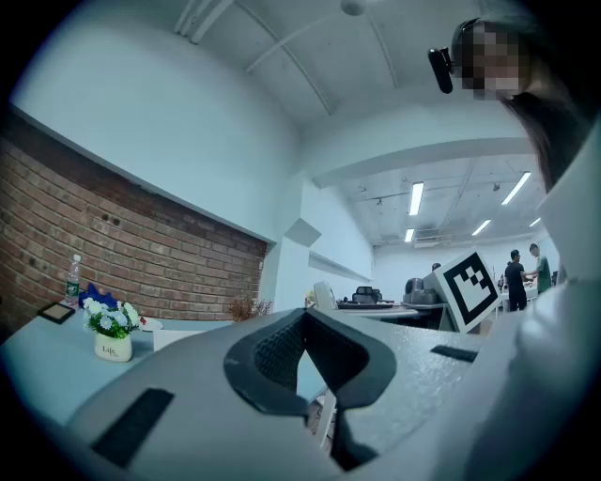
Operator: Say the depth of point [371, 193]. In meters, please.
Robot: 2.90 m
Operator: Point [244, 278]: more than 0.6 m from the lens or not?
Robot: yes
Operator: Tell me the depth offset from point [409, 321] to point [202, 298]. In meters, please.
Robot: 0.67 m
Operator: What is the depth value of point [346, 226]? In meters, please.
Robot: 2.88 m
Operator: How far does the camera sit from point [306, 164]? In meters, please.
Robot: 1.54 m
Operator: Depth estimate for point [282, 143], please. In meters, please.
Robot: 1.42 m
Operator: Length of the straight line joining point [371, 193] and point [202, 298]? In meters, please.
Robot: 3.37 m
